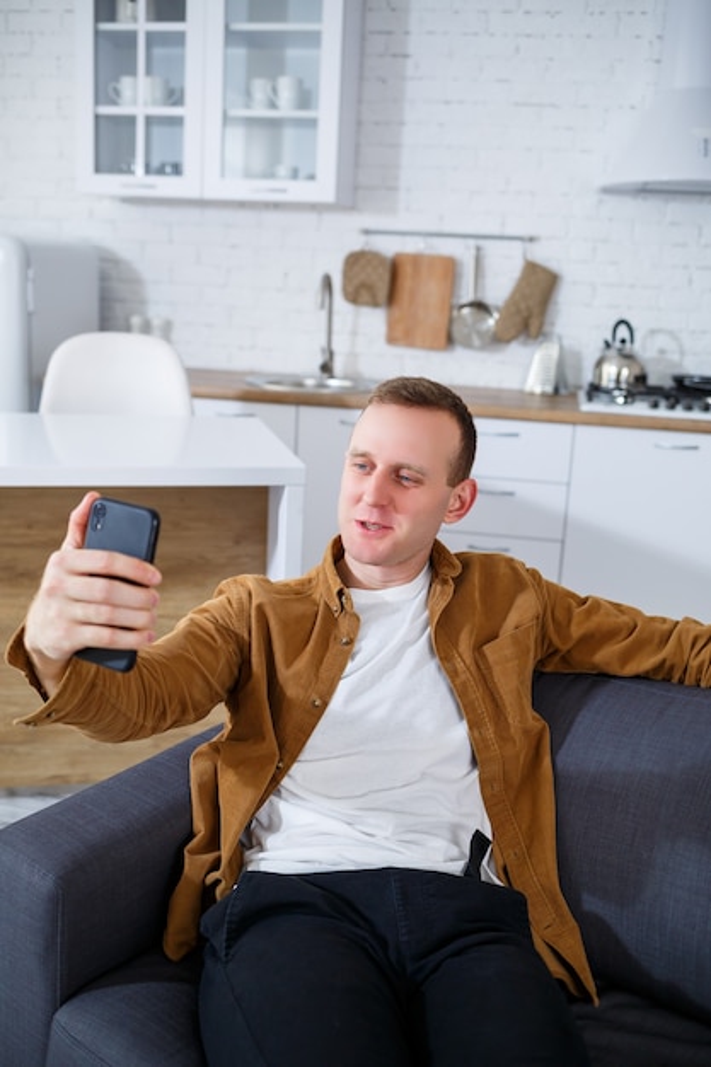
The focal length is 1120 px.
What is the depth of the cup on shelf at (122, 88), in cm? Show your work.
Edges: (123, 74), (123, 106)
Real size ≈ 11.5 cm
Apparent size = 106 - 74 = 32 px
Distance = focal length · real size / apparent size = 1120 · 11.5 / 32 = 402.5 cm
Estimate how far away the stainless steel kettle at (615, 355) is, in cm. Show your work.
Edges: (620, 318), (620, 391)
Real size ≈ 25.7 cm
Apparent size = 391 - 318 = 73 px
Distance = focal length · real size / apparent size = 1120 · 25.7 / 73 = 394.3 cm
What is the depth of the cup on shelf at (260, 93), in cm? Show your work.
Edges: (261, 77), (261, 110)
Real size ≈ 11.8 cm
Apparent size = 110 - 77 = 33 px
Distance = focal length · real size / apparent size = 1120 · 11.8 / 33 = 400.5 cm
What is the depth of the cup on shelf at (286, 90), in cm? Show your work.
Edges: (288, 74), (288, 111)
Real size ≈ 12.9 cm
Apparent size = 111 - 74 = 37 px
Distance = focal length · real size / apparent size = 1120 · 12.9 / 37 = 390.5 cm
